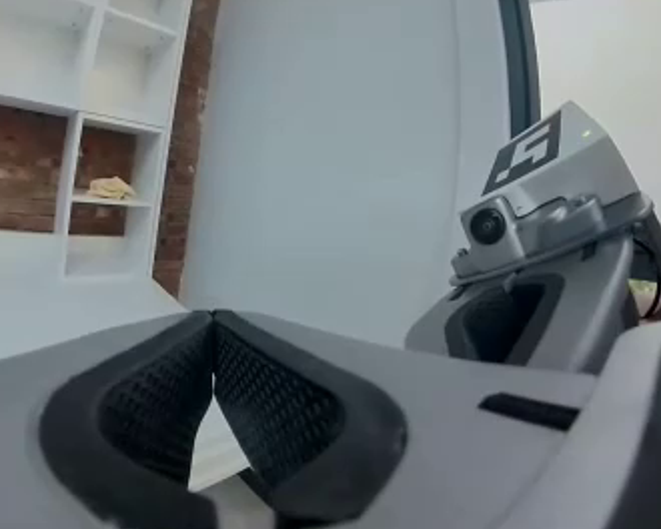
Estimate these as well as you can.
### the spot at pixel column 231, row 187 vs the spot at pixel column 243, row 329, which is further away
The spot at pixel column 231, row 187.

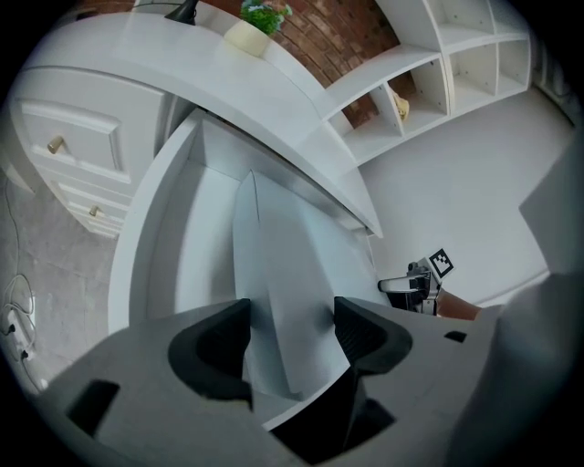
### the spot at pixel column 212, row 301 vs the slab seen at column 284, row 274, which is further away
The spot at pixel column 212, row 301.

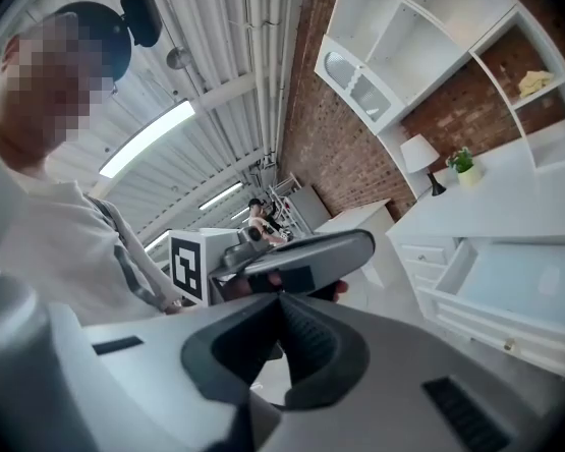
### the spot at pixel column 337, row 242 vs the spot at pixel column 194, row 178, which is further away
The spot at pixel column 194, row 178.

